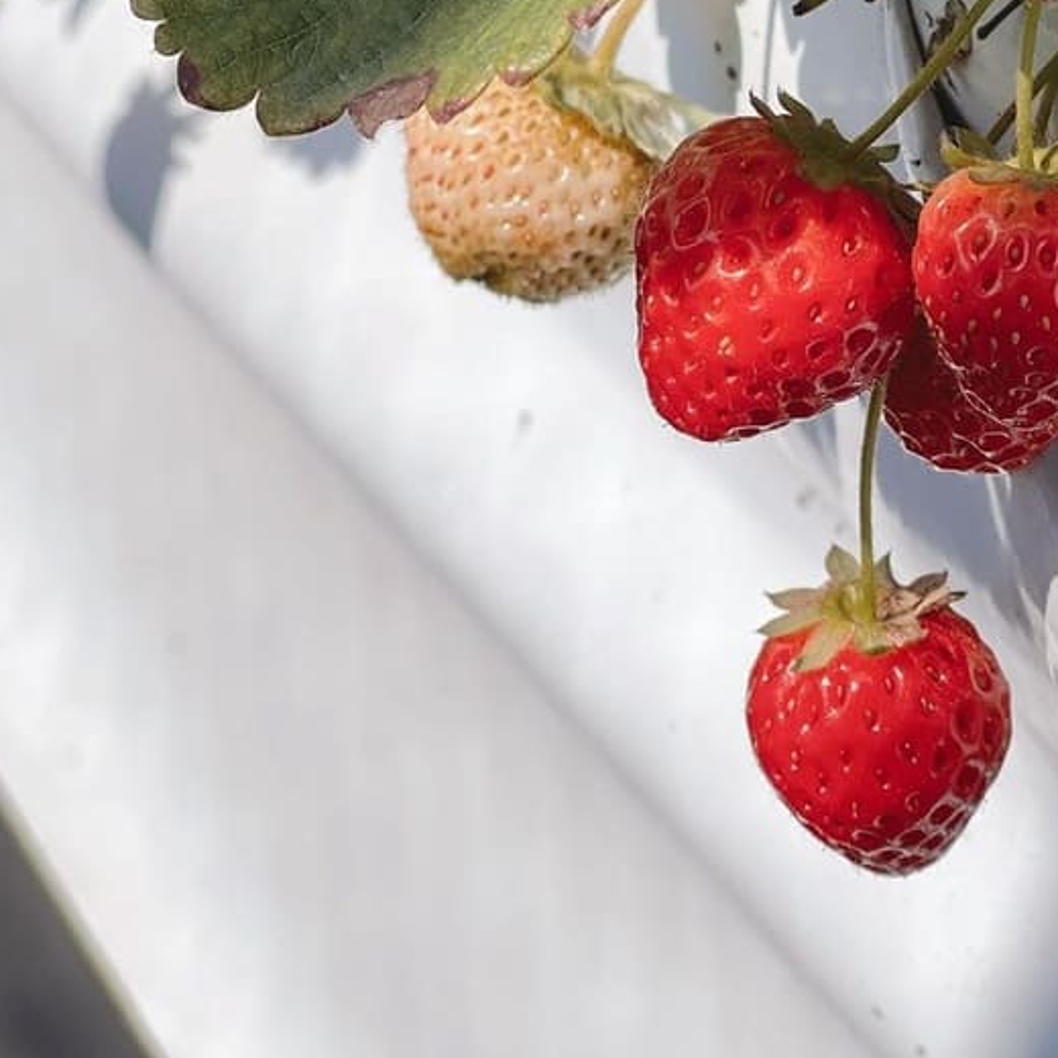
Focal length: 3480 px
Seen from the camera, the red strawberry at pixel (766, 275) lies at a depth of 15.9in.
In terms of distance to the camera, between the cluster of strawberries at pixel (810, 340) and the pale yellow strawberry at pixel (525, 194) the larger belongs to the pale yellow strawberry.
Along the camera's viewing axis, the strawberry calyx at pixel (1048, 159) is 15.7in out.
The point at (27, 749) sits 26.9in from the camera.
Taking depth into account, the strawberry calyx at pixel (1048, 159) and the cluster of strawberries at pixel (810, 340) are 1.4in apart.
